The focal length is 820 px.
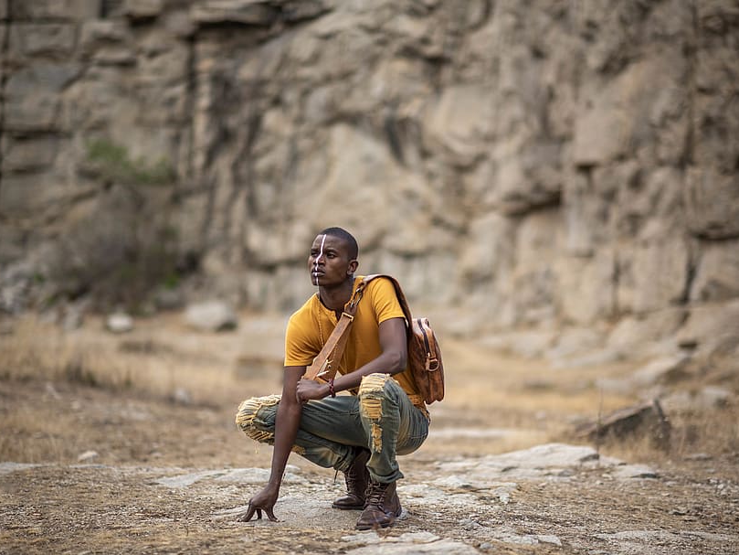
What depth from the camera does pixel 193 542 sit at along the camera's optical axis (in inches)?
141

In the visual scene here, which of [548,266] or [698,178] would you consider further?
[548,266]

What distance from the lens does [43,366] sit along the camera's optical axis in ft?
34.3

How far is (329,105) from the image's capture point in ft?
72.5

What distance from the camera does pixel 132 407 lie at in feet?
30.2

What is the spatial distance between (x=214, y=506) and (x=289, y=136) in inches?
749

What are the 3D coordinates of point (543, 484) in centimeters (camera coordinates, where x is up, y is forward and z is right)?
(-140, 558, 118)

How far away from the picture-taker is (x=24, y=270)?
79.7ft

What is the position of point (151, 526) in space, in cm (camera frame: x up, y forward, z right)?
(-120, 400, -106)

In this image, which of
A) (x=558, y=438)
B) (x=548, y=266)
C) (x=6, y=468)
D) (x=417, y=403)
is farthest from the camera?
(x=548, y=266)

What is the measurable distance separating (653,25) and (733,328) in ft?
20.0

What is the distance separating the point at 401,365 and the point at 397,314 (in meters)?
0.24

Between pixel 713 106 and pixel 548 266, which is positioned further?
pixel 548 266

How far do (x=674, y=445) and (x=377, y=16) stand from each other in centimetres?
1680

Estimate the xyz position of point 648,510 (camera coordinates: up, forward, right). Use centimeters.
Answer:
(-136, 480, 163)

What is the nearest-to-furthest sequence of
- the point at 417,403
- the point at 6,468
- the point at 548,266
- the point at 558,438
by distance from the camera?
the point at 417,403 < the point at 6,468 < the point at 558,438 < the point at 548,266

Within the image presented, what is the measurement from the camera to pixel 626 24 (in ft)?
53.1

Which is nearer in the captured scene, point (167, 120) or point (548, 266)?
point (548, 266)

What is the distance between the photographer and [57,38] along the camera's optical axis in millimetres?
24374

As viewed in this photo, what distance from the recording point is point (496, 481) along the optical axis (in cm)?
567

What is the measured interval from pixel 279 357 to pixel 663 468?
9.78m

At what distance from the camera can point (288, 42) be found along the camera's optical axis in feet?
74.9

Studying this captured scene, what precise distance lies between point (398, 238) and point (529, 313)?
4.31 metres
